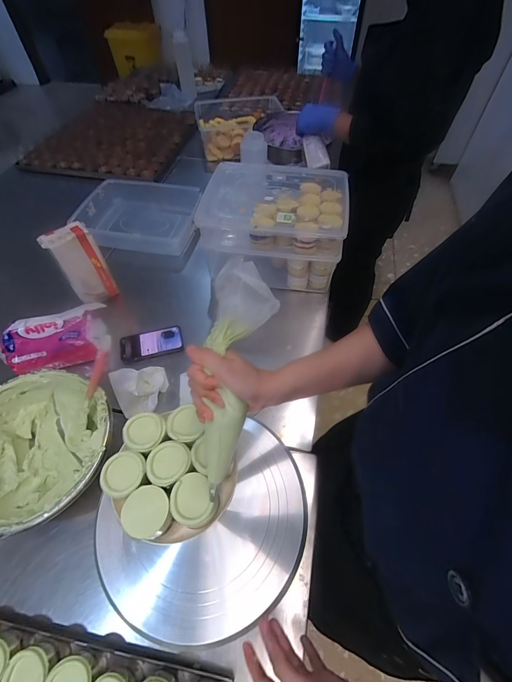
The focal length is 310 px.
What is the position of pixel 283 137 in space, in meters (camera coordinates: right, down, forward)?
(0.101, -0.763, 1.172)

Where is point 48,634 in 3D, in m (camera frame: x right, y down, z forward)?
(-0.305, 0.433, 0.450)

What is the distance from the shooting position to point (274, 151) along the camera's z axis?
1028 millimetres

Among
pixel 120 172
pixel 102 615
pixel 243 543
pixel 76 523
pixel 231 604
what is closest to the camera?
pixel 231 604

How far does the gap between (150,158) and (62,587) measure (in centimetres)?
135.1

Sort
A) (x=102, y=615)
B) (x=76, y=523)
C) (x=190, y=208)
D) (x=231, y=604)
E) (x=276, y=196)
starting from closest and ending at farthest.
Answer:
(x=231, y=604)
(x=102, y=615)
(x=76, y=523)
(x=276, y=196)
(x=190, y=208)

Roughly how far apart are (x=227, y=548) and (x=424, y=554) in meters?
0.29

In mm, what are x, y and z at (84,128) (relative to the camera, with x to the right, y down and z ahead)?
(-741, -917, 1350)

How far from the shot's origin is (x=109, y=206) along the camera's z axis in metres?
1.04

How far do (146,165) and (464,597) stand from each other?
1431mm

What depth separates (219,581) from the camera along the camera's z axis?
393 mm

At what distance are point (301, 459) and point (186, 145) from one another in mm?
1378

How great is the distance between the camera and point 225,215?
743 mm

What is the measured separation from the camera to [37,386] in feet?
1.97

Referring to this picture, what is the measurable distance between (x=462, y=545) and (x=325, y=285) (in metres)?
0.71

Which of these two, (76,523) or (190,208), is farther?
(190,208)

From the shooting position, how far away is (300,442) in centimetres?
62.0

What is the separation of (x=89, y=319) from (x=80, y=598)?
0.52m

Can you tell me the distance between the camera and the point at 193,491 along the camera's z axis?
388 mm

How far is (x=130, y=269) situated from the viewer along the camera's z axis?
84.8 centimetres

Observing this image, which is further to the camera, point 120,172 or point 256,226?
point 120,172

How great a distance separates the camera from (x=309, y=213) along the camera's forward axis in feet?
2.44

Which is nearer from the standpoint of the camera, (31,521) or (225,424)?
(225,424)
